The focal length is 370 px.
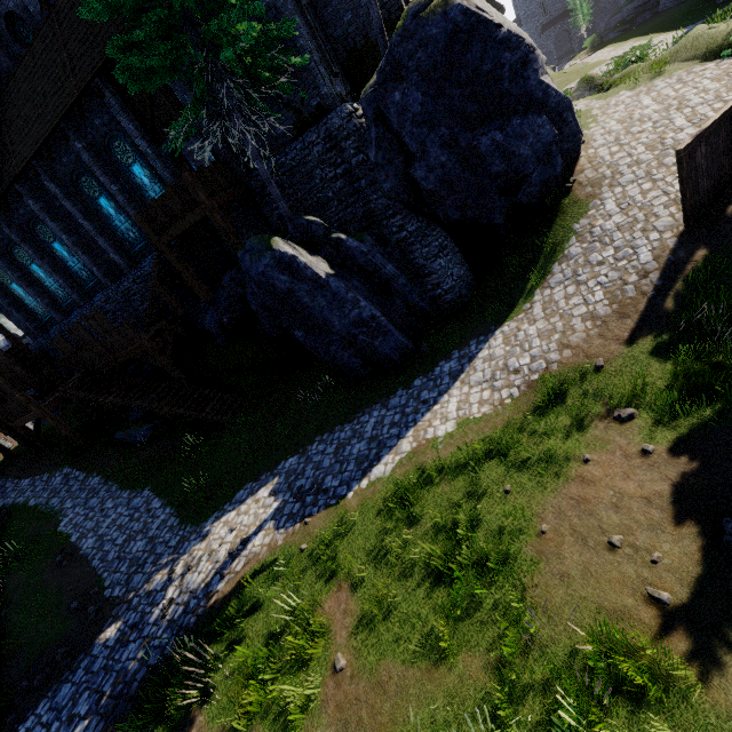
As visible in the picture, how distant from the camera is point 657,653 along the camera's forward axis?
4520 mm

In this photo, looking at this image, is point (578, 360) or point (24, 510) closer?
point (578, 360)

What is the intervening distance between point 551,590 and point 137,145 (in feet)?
68.4

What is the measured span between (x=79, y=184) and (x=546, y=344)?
21.8 meters

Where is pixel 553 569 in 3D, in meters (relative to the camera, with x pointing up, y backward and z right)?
(-3.35, -6.05, 3.09)

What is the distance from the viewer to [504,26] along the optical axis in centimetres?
1022

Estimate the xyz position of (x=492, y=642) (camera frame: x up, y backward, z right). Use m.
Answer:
(-4.31, -5.71, 1.97)

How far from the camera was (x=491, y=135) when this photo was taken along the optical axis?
1094 centimetres

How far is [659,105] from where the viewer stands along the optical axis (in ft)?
43.1

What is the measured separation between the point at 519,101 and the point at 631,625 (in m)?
13.2

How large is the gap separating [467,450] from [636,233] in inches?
303

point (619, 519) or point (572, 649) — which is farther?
point (619, 519)

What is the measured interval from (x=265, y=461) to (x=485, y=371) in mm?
8259

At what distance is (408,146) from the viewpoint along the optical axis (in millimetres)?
11414

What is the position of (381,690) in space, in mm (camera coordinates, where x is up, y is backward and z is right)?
(-5288, -5969, 252)

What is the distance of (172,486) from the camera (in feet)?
48.3

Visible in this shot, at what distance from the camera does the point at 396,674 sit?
6035 mm

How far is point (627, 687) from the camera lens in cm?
460

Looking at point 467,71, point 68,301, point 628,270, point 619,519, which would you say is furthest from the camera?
point 68,301

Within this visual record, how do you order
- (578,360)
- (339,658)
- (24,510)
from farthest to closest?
(24,510), (578,360), (339,658)

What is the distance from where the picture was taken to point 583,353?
8922mm

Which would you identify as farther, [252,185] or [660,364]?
[252,185]

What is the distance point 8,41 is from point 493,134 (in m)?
23.1
